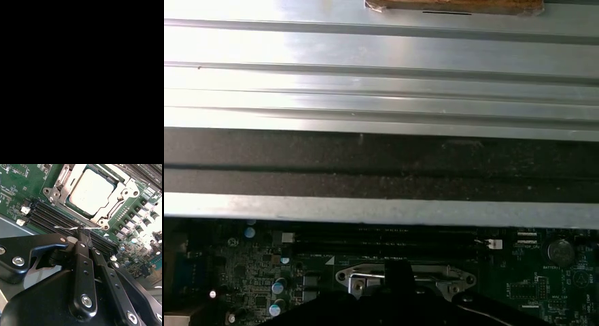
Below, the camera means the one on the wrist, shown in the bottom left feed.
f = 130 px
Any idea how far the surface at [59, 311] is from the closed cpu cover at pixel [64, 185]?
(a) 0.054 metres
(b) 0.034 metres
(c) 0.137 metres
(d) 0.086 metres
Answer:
c
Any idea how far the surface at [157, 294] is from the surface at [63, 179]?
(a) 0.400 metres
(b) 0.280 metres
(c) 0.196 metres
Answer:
c
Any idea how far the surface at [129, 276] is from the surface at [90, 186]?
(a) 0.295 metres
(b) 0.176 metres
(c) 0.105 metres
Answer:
c
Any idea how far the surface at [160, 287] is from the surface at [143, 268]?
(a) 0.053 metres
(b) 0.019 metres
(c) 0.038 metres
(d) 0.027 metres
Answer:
c
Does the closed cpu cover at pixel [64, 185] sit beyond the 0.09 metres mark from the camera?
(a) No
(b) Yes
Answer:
b
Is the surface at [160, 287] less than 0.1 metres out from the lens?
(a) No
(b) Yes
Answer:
a
